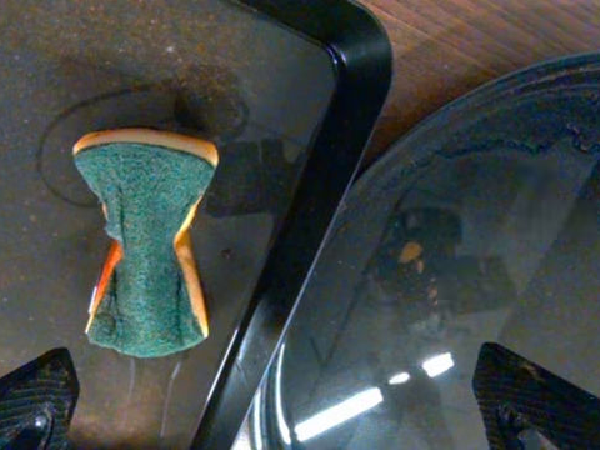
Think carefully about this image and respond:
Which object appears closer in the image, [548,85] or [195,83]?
[195,83]

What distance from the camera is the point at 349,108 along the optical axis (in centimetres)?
18.7

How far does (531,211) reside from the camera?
0.235 meters

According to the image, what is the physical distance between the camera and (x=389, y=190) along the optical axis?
0.690ft

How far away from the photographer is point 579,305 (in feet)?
0.869

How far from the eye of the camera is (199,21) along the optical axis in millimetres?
169

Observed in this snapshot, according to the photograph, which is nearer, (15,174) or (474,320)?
(15,174)

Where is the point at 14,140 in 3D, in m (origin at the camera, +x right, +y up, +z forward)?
(-0.122, 0.036, 0.166)

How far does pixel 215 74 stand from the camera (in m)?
0.177

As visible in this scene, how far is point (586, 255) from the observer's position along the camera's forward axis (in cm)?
25.4

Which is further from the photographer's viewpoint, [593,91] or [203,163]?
[593,91]

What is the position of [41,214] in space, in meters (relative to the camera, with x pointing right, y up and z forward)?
(-0.117, 0.005, 0.177)

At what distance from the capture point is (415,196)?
0.215m

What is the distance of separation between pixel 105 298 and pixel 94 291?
3.3 centimetres

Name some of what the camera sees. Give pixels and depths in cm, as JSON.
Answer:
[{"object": "sponge", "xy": [144, 244], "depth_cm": 15.9}]

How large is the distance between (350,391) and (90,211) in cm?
17.8

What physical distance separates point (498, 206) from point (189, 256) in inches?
6.63

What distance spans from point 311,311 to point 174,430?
0.346 feet
